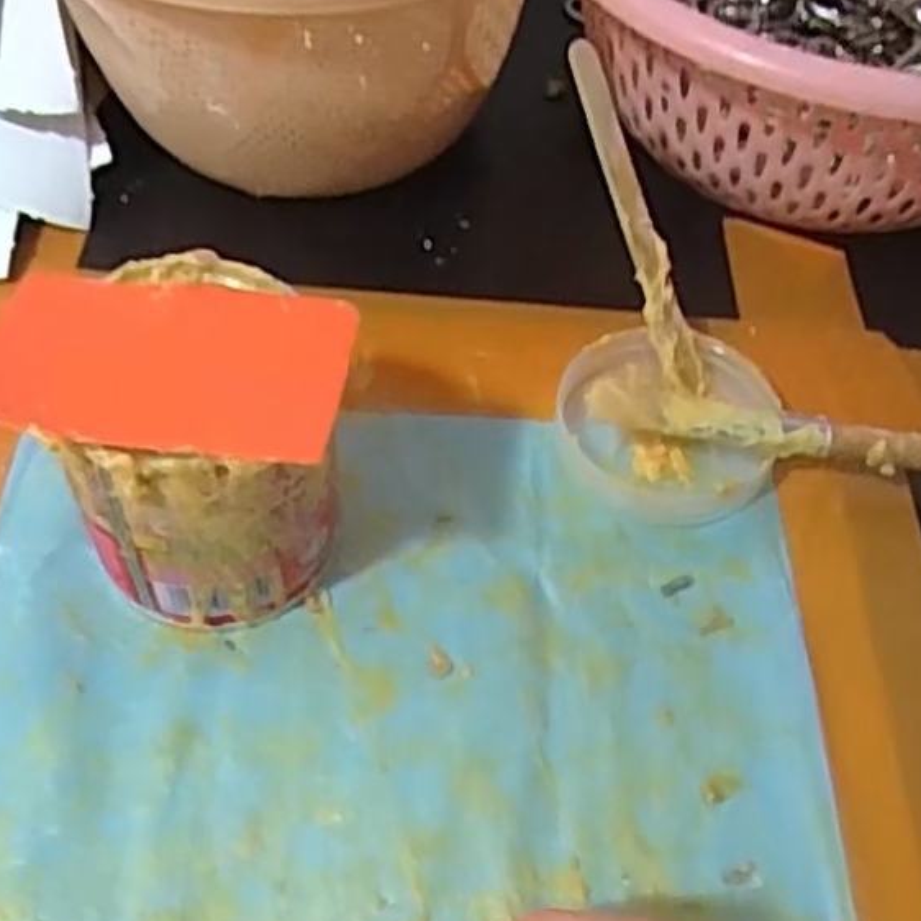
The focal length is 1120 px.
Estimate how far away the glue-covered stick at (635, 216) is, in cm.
33.9
